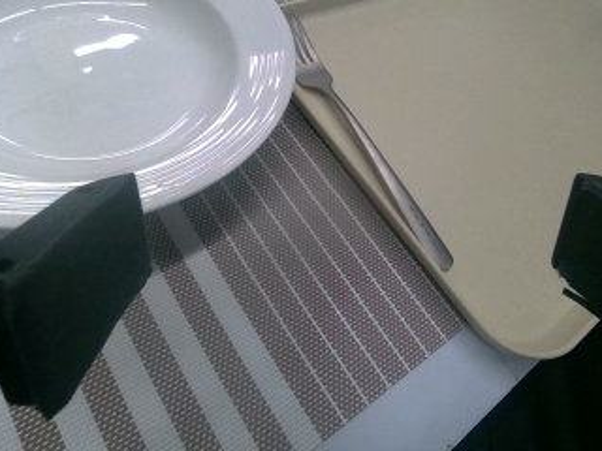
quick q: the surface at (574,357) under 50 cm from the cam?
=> yes
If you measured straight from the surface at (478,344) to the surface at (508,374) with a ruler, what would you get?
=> about 1.9 cm
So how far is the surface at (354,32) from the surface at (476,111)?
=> about 10.3 cm
